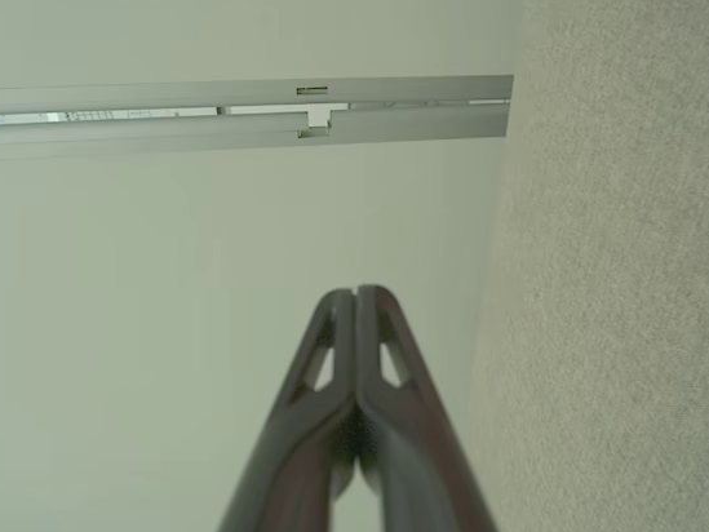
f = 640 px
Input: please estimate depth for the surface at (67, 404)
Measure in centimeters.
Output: Estimated at 89.4 centimeters.
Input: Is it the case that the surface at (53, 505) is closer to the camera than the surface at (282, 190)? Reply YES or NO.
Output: NO
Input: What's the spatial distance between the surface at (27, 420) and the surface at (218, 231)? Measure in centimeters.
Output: About 44.3 centimeters apart.
